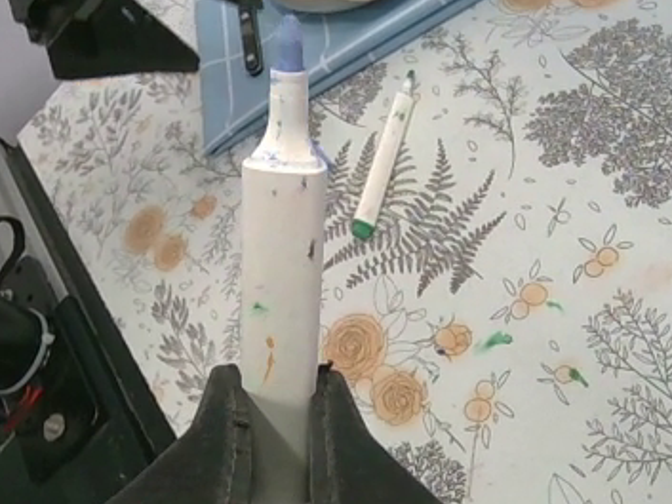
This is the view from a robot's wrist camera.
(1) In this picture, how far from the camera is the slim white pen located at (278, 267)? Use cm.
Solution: Roughly 11.5 centimetres.
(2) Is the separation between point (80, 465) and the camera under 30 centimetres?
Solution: No.
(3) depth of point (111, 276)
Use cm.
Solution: Roughly 53.3 centimetres.
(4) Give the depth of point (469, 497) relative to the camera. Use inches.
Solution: Roughly 12.9 inches.
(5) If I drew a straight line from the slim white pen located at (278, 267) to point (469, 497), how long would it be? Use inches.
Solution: Roughly 9.7 inches.
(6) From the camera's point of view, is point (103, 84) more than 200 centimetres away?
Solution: No.
